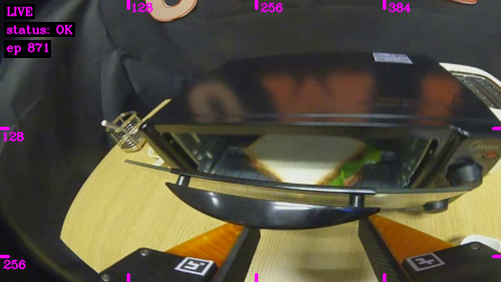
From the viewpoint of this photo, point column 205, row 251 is 101 mm away.
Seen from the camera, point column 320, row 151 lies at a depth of 272 mm.
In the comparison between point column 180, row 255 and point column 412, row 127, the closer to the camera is point column 180, row 255.
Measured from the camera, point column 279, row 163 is 278 mm away.
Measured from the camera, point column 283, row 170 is 265 mm away.
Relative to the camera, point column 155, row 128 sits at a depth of 254 mm.
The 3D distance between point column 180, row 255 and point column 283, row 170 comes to 189 mm.
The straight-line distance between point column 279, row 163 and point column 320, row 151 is 55 mm.
